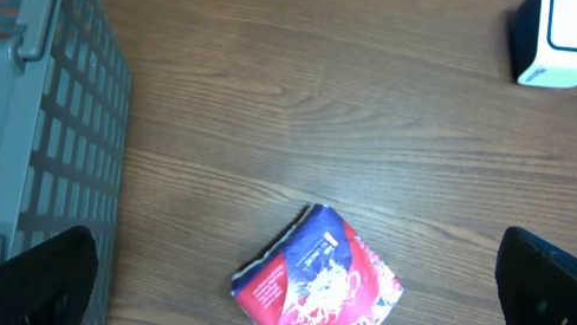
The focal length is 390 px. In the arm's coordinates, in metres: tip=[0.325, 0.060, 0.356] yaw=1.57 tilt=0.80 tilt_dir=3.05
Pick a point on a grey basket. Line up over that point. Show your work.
Grey basket: at (21, 77)
Going straight down, the gripper lands at: (261, 247)
Offset right in the image ≈ -0.138 m
Offset up in the image ≈ 0.087 m
Image right, in the arm's axes = (cos(yaw), sin(yaw)) = (cos(1.57), sin(1.57)) = (0.001, 1.000)
Image up, in the arm's axes = (-sin(yaw), cos(yaw)) = (-1.000, 0.001)
Move = offset right * image right + offset up * image up = -0.138 * (0.001, 1.000) + 0.087 * (-1.000, 0.001) = (-0.087, -0.138) m
New position = tip + move = (0.325, 0.060) + (-0.087, -0.138) = (0.238, -0.078) m
Length of the move = sqrt((-0.087)^2 + (-0.138)^2) = 0.163 m
Lined up before the move (within 0.02 m)? 0.163 >= 0.02, so no
